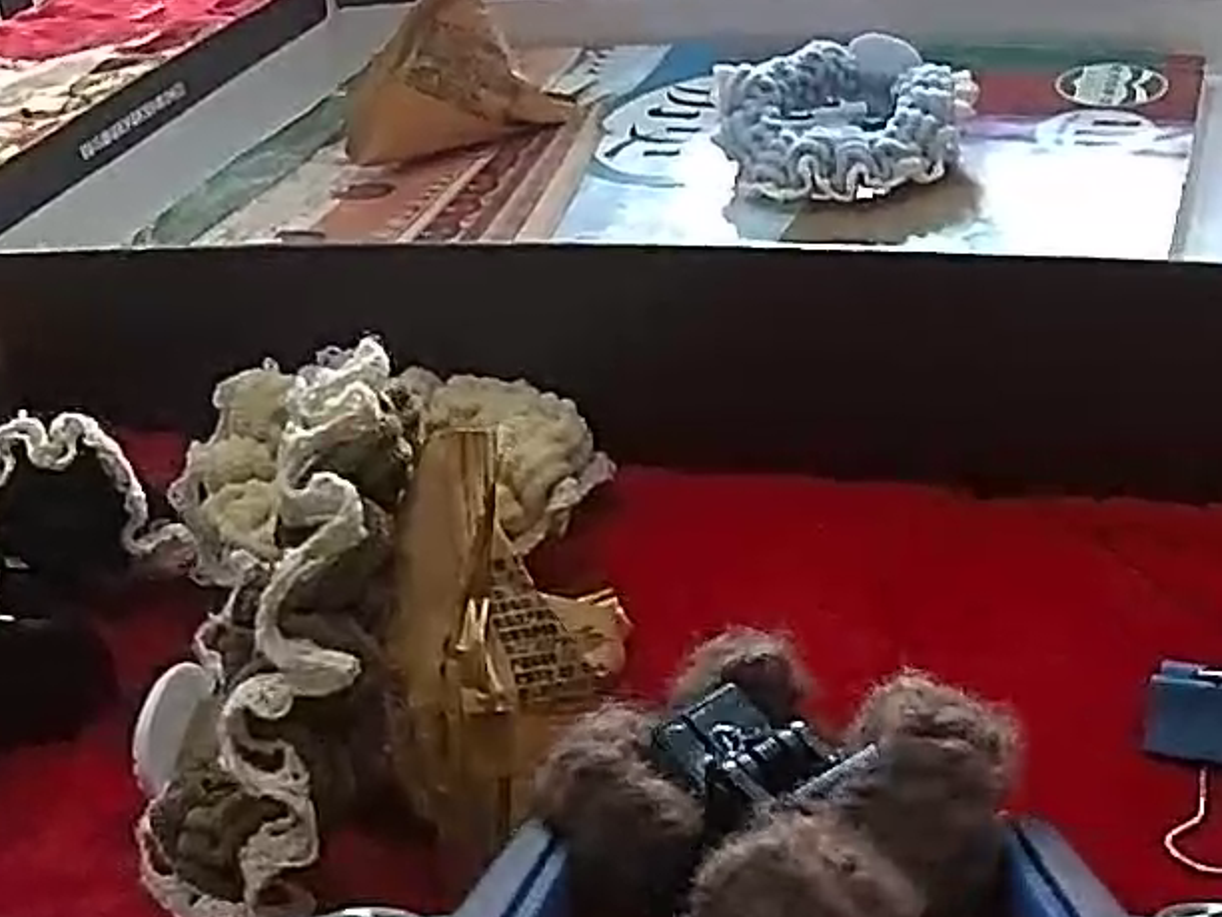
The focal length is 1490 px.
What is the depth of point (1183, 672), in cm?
19.0
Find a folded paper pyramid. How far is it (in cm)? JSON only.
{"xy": [454, 74], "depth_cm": 37.2}
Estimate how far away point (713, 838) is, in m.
0.13
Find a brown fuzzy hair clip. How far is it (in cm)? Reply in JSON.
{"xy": [803, 834], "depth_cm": 12.5}
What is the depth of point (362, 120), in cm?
37.3
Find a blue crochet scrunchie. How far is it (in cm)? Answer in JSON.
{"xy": [843, 124], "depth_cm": 33.1}
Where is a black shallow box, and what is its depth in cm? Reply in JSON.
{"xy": [643, 374], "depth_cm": 24.8}
